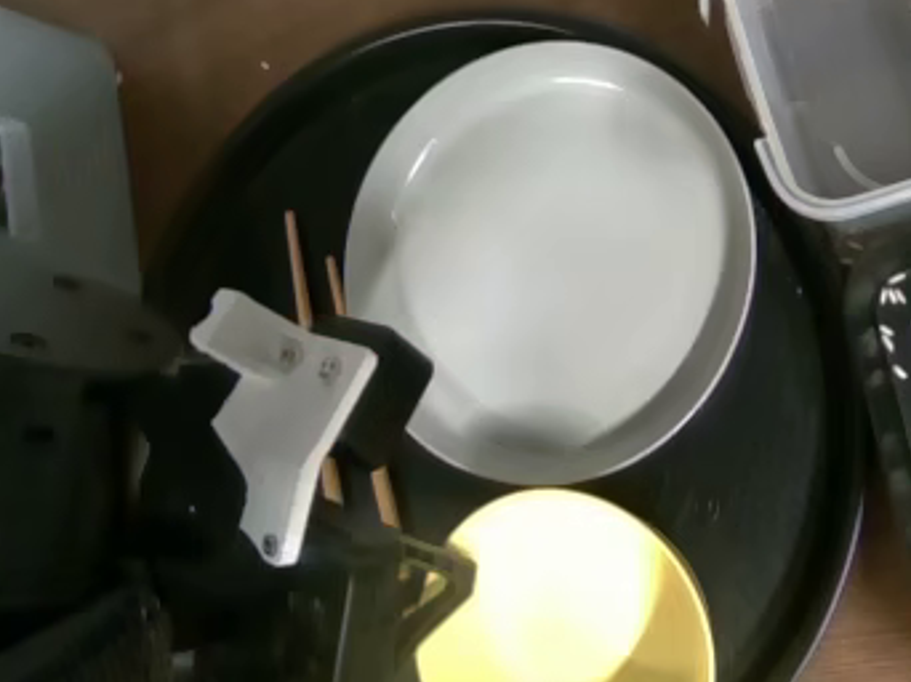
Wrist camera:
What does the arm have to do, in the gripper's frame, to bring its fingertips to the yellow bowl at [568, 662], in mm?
3 millimetres to the right, 214 millimetres down and 204 millimetres forward from the fingertips.
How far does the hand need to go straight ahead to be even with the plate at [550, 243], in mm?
294 millimetres more.
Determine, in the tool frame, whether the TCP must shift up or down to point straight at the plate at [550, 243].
To aim directly at the plate at [550, 243], the end effector must shift, in its own frame, down.
